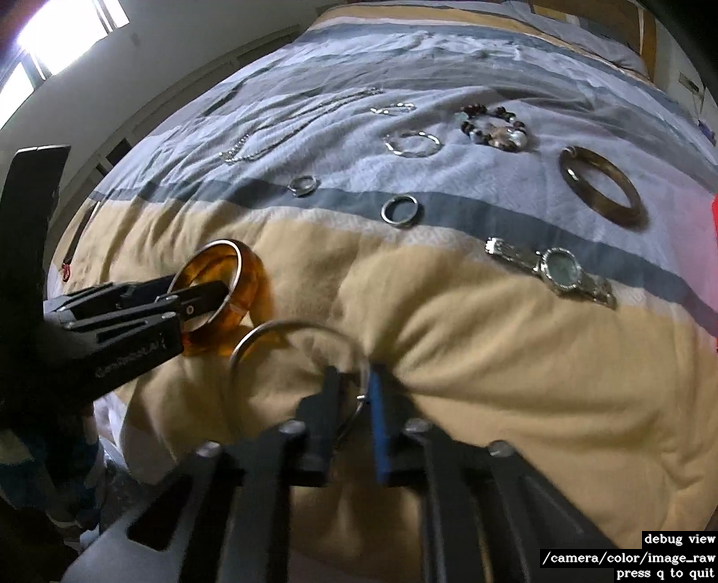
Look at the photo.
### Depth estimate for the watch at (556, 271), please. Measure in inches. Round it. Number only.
4

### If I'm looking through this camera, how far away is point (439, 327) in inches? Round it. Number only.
4

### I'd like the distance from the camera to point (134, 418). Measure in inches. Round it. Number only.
4

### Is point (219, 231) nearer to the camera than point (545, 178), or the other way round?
point (545, 178)

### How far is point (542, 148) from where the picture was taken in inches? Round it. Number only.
6

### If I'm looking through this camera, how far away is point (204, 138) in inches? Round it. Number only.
11

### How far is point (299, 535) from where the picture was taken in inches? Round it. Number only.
3

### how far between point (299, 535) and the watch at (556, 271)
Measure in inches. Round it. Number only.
6

